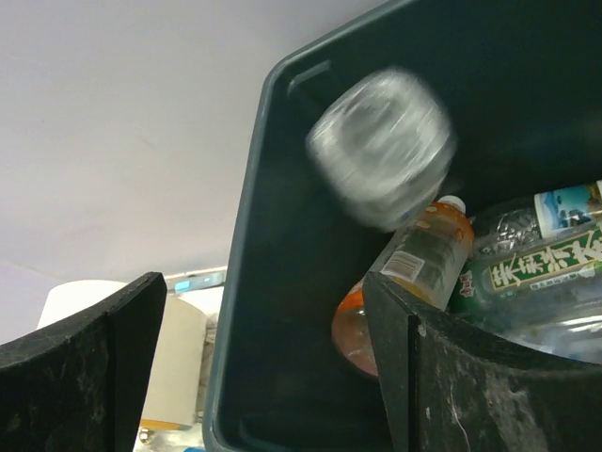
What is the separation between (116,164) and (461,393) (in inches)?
18.33

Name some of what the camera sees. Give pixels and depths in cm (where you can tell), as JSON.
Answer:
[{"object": "orange bottle", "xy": [405, 273], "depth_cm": 30.6}, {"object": "blurred clear bottle", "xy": [377, 145]}, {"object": "bin", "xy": [293, 283], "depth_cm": 27.1}]

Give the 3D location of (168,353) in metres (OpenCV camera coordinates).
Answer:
(-0.181, 0.174, 0.546)

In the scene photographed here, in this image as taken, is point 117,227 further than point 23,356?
Yes

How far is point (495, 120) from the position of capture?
0.32 m

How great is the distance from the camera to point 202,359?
678 mm

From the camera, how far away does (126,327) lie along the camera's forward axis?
0.11 meters

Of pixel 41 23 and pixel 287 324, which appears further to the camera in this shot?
pixel 41 23

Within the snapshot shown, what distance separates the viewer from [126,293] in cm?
11.6

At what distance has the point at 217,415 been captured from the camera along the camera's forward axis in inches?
7.98

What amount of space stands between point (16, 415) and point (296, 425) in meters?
0.20

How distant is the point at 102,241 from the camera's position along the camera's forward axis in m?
0.68

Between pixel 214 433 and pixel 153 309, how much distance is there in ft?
0.33

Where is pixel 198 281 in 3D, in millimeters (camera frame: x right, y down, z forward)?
(-200, 106, 778)

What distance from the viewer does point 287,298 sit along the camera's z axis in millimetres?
262

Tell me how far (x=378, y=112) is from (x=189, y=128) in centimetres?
20.0

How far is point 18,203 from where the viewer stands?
574mm

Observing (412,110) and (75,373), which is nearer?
(75,373)
